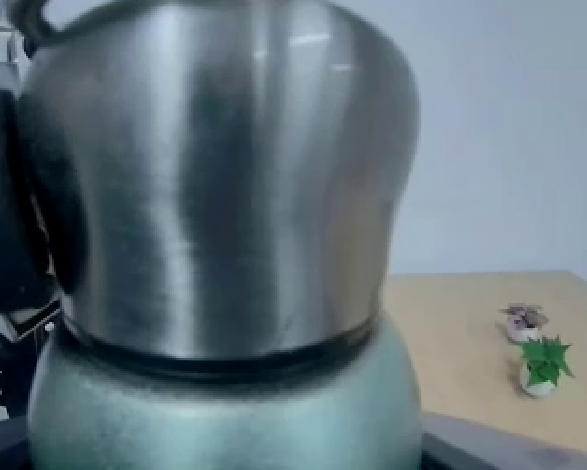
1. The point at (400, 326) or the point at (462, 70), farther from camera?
the point at (462, 70)
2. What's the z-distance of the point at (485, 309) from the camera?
26.0 inches
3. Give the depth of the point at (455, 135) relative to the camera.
32.5 inches
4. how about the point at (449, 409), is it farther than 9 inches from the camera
yes
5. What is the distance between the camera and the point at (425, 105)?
32.2 inches
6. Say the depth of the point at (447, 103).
31.8 inches
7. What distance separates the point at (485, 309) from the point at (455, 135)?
19.8 inches
